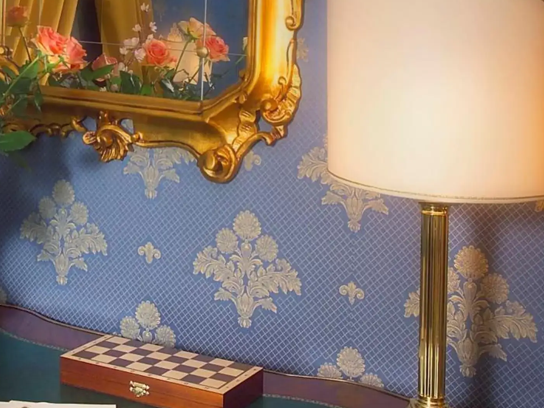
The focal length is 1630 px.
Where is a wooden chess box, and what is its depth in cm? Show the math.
Location: (163, 376)
Endpoints: (61, 359), (260, 394)
Span in the image = sqrt((260 - 61)^2 + (394 - 359)^2) = 202 px
Actual span: about 24.9 cm
Distance from the camera = focal length * actual span / span in the image = 1630 * 24.9 / 202 = 200.9 cm
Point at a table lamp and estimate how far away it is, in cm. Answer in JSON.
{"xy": [439, 123], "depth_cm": 172.9}
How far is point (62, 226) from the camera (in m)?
2.315
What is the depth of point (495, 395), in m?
1.974
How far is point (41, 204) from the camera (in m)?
2.332
